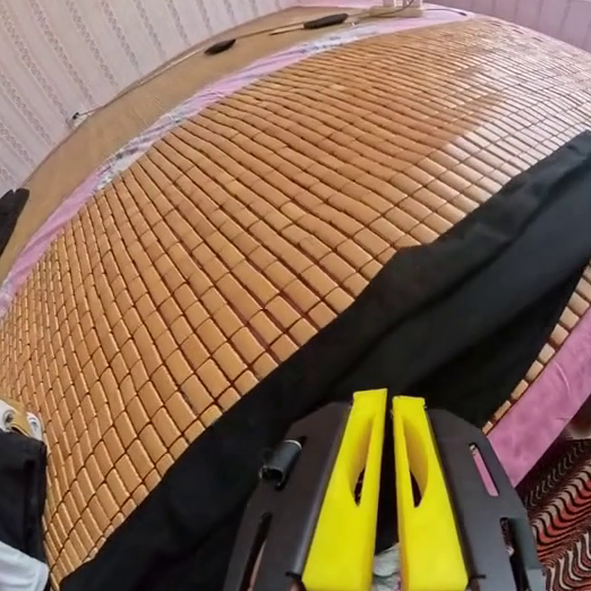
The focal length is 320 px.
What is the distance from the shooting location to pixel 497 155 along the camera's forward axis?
1.320 ft

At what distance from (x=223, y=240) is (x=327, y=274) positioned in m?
0.173

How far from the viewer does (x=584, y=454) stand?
0.306 metres

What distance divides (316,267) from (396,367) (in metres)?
0.153

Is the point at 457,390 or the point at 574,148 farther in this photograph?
the point at 574,148

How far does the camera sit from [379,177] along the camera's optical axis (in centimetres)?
43.6

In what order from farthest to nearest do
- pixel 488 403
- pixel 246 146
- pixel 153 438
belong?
pixel 246 146 → pixel 153 438 → pixel 488 403

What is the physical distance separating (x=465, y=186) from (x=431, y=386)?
284 mm

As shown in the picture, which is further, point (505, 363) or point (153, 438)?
point (153, 438)

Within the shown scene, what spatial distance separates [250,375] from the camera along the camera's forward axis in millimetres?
328

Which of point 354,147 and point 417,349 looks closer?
point 417,349

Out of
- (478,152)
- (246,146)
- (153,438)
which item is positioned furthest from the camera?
(246,146)

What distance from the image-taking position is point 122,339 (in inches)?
16.92

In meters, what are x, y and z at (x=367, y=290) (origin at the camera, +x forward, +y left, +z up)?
(0.335, -0.074, 0.006)

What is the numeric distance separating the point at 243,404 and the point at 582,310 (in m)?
0.370

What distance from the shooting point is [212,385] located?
336mm

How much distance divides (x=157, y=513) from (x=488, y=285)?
42.1 centimetres

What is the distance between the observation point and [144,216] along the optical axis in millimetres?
575

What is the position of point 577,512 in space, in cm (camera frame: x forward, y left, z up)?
(21.8, -34.2, -25.3)

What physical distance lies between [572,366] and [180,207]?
600mm

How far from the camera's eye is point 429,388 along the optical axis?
25.7 cm

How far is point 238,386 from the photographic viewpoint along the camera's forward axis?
1.070 ft

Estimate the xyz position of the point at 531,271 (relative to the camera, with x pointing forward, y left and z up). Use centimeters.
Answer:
(27.9, -24.2, 4.1)
